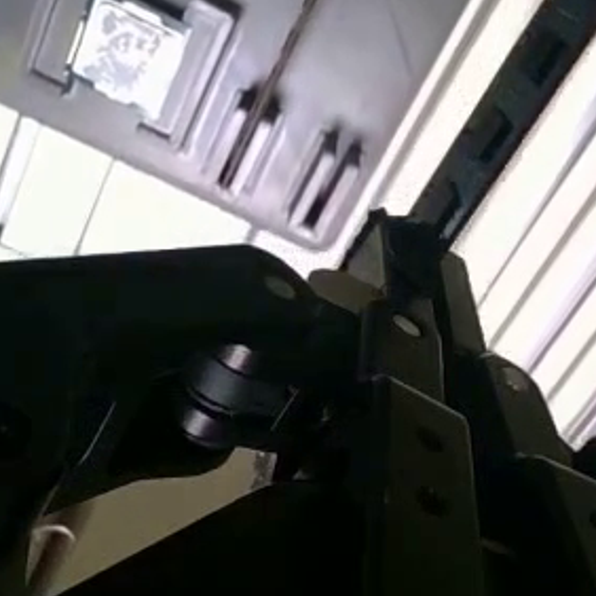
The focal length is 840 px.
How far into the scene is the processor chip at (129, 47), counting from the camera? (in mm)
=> 302 mm.
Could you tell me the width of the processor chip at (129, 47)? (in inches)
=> 1.4 in.
